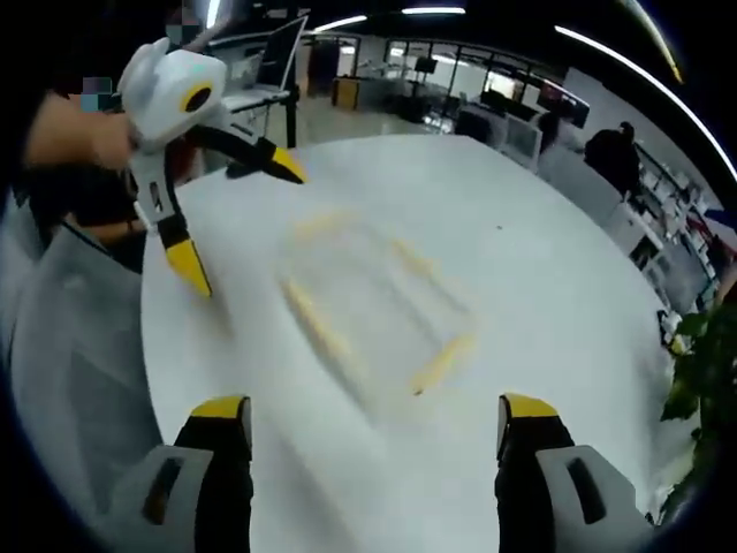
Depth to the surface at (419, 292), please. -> 11.4 inches
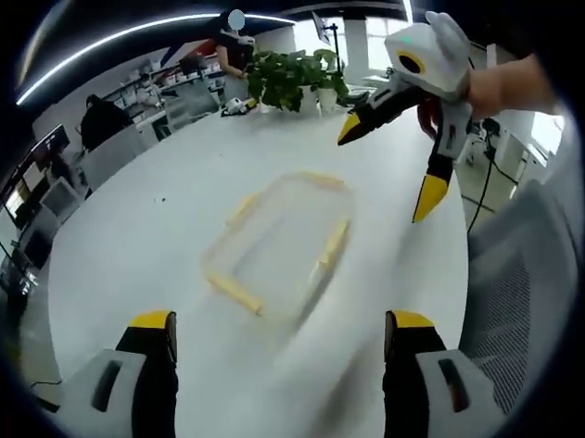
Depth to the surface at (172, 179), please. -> 17.7 inches
